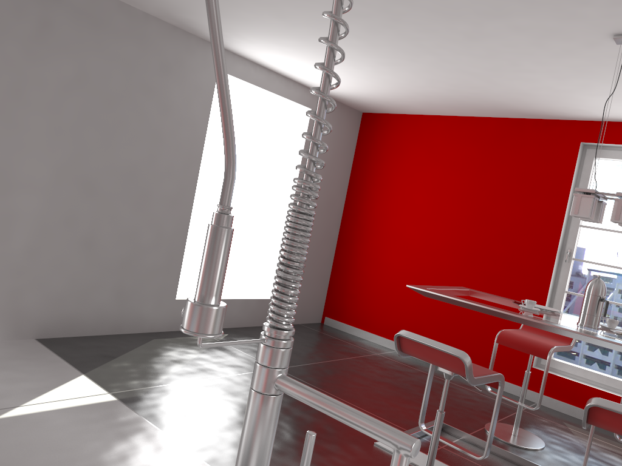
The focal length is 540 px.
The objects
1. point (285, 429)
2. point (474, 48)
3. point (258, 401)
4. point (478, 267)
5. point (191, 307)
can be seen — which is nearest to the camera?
point (191, 307)

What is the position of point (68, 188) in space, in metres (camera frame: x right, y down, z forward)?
(-1.80, -0.33, 3.99)

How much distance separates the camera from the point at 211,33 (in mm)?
502

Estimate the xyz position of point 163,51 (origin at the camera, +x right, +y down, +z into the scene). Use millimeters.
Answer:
(-1201, -1477, 4374)

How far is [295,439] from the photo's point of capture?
3146 mm

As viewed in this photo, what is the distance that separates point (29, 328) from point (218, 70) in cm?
406

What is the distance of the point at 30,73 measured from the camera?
3.66 m

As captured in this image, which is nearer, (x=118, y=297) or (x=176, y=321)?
(x=118, y=297)

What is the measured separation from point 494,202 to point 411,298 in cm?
134

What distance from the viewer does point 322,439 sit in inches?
127

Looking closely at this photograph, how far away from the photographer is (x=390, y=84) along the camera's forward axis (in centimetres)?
494

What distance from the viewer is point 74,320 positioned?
4.21 metres

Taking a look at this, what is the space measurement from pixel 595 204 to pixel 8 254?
3.76 meters

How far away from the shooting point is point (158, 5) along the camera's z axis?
3981 mm

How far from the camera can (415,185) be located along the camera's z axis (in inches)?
233

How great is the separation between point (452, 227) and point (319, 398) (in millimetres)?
5220

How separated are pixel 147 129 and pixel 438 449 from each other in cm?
323

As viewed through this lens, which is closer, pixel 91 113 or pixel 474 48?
pixel 474 48

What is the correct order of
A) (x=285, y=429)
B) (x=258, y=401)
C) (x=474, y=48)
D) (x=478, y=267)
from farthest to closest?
1. (x=478, y=267)
2. (x=474, y=48)
3. (x=285, y=429)
4. (x=258, y=401)

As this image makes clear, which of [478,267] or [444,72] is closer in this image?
[444,72]

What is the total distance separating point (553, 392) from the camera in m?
4.83

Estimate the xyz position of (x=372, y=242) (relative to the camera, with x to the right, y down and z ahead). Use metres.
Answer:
(0.71, 0.11, 6.21)

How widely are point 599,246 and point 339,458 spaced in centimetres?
322
